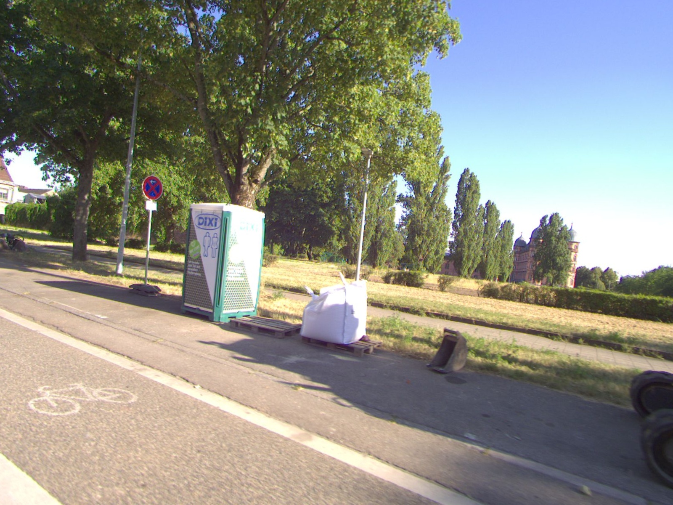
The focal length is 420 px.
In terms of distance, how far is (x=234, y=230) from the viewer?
323 inches

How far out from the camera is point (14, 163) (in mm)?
22480

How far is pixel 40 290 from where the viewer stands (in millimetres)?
9692

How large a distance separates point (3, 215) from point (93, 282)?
8504 centimetres

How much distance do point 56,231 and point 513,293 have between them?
40.9 metres

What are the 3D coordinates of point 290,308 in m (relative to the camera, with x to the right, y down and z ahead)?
(-1.08, 1.30, 9.89)

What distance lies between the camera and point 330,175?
16.9 m

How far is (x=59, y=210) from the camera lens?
1557 inches

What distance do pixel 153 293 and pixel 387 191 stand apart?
172 ft

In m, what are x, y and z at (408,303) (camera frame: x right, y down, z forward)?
(2.21, 1.50, 12.75)

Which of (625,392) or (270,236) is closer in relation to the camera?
(625,392)

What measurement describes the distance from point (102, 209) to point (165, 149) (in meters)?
14.8

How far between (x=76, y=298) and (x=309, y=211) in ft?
170

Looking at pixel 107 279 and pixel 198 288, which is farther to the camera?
pixel 107 279

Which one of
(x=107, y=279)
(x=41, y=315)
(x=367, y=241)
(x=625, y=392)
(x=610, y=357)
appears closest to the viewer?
(x=625, y=392)

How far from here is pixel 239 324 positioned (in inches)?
314

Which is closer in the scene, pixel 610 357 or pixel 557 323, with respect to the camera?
pixel 610 357

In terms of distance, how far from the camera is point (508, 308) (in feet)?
47.0

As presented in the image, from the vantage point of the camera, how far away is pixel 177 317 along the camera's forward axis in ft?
27.3

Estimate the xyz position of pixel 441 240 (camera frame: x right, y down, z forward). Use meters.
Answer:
(20.00, -2.11, 79.03)

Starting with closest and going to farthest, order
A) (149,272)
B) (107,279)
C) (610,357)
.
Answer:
(610,357) → (107,279) → (149,272)

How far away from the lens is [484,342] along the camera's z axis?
26.4ft

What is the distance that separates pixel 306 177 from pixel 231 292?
29.7ft
